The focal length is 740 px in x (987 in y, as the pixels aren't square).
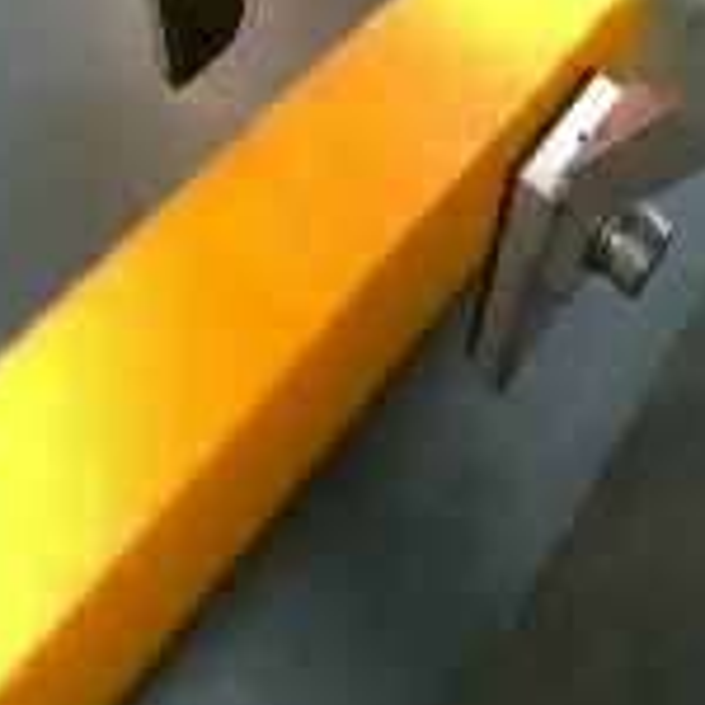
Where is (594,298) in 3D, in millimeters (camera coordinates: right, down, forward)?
(58, -10, 180)

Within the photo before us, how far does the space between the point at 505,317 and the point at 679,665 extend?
0.046 m

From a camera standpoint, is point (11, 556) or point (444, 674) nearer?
point (11, 556)

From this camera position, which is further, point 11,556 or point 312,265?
point 312,265

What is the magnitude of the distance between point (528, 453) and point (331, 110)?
69 mm

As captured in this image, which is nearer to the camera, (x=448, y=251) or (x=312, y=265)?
(x=312, y=265)

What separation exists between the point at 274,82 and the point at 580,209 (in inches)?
4.93

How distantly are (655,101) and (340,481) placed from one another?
0.288ft

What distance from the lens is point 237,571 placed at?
0.482 feet

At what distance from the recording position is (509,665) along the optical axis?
0.429ft

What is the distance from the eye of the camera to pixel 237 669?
139 mm

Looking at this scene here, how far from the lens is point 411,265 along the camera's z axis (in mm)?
145

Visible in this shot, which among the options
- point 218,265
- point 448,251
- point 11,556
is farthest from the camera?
point 448,251

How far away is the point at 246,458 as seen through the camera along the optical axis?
12.7cm

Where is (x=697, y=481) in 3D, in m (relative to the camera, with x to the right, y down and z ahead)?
(0.060, 0.017, 0.133)

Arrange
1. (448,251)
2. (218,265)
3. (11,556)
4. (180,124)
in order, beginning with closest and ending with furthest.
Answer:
(11,556)
(218,265)
(448,251)
(180,124)

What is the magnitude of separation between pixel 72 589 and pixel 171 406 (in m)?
0.027

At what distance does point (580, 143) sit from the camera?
3.99 inches

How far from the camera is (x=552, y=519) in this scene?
0.155m

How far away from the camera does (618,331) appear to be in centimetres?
17.6

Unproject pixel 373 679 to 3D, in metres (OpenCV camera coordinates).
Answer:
(0.004, 0.046, 0.140)

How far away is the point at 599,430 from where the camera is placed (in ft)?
0.540

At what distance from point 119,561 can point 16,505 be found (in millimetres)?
18
